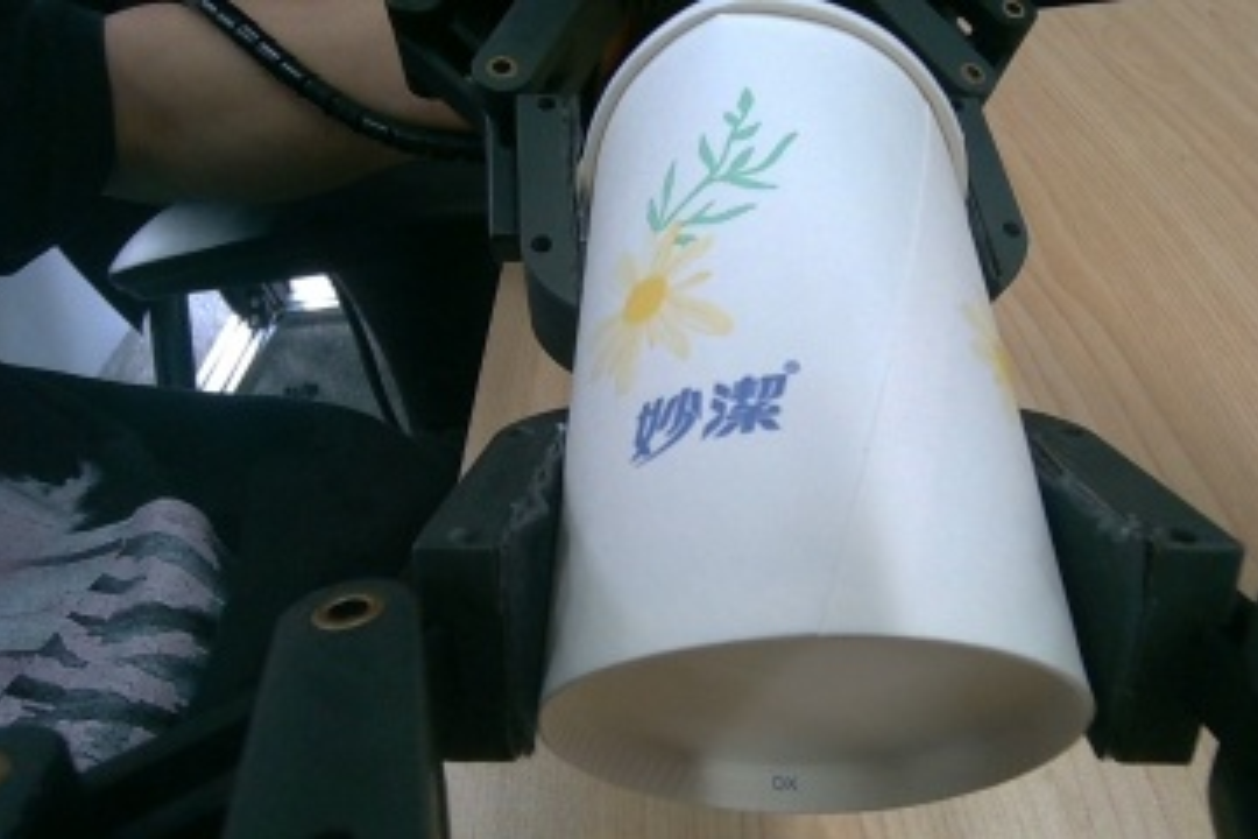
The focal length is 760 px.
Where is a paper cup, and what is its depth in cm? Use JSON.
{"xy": [815, 658], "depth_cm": 6.4}
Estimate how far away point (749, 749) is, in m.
0.085
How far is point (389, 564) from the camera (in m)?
0.272
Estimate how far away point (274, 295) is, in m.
1.416
